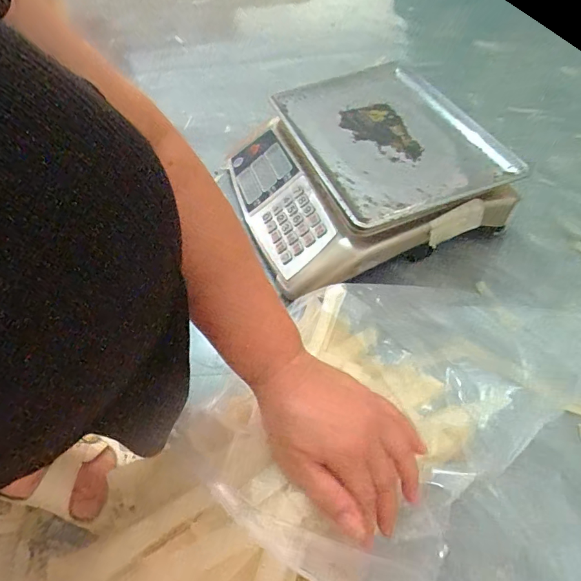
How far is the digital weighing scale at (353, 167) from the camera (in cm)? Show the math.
Endpoints: (257, 251), (521, 159)
Real span ≈ 43.6 cm
Span in pixels = √((521 - 257)² + (251 - 159)²) = 280 px
Focal length ≈ 420 px
Depth = focal length × real span / span in pixels = 420 × 43.6 / 280 = 65.4 cm
